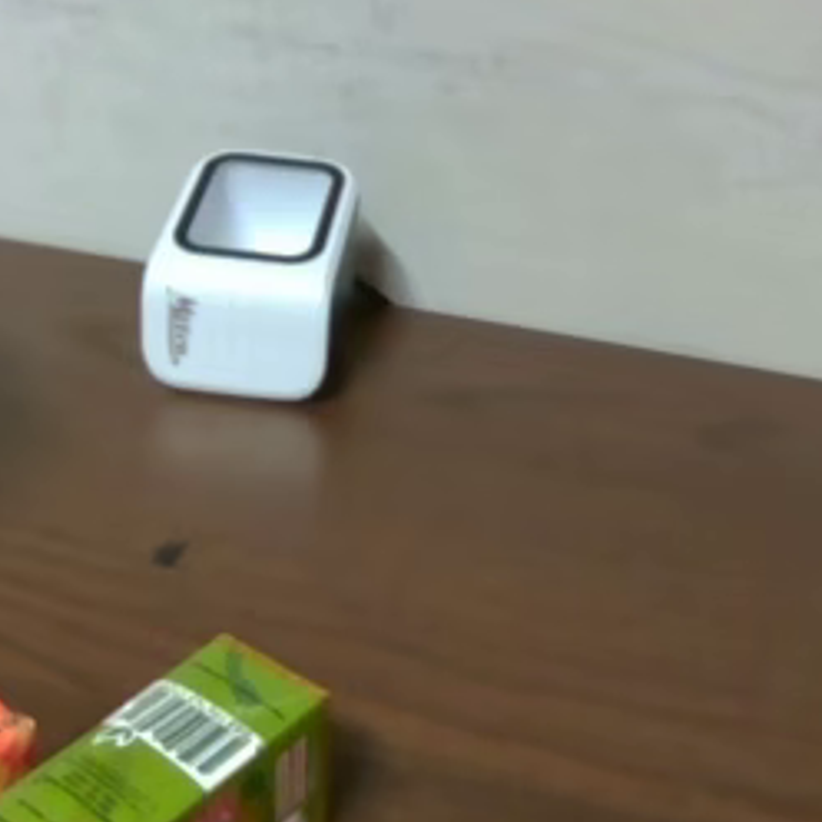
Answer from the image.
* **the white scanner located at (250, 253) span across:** 8.9 cm
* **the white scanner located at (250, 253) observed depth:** 48.6 cm
